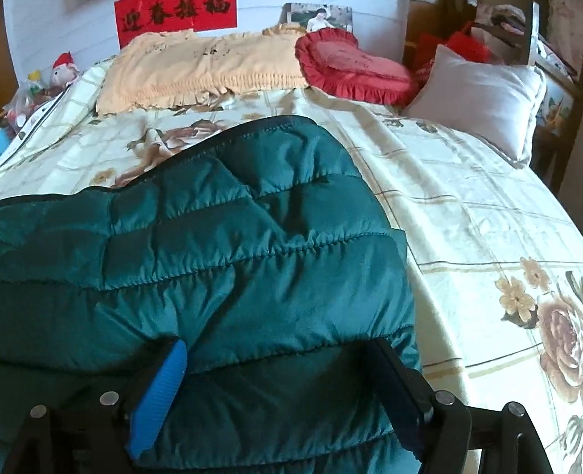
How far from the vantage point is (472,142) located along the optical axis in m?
0.451

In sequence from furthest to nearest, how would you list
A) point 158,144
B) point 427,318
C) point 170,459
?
point 158,144, point 427,318, point 170,459

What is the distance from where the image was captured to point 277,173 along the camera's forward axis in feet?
0.495

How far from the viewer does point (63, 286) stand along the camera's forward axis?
4.00 inches

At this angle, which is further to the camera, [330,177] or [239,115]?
[239,115]

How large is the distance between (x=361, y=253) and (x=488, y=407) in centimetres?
16.1

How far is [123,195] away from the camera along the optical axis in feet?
0.508

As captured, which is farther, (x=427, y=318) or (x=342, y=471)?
(x=427, y=318)

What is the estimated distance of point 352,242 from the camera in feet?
0.411

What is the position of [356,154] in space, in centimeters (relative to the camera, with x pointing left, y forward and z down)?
(-8.5, 34.4, -10.8)

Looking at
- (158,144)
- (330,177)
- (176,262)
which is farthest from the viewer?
(158,144)

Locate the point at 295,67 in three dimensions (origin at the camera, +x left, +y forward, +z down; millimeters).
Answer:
(-19, 690, -494)

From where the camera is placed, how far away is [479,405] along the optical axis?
136 millimetres

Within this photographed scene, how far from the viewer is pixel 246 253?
0.391 feet

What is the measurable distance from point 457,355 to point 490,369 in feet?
0.155

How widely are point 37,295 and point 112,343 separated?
5.8 centimetres

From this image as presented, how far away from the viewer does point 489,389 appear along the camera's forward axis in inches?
5.66

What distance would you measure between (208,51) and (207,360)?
34.92 inches

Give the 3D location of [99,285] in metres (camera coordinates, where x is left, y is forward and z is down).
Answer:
(0.092, 0.107, 0.021)

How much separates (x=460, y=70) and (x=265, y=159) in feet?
2.542

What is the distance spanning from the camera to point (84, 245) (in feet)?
0.385

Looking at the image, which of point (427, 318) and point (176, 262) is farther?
point (427, 318)
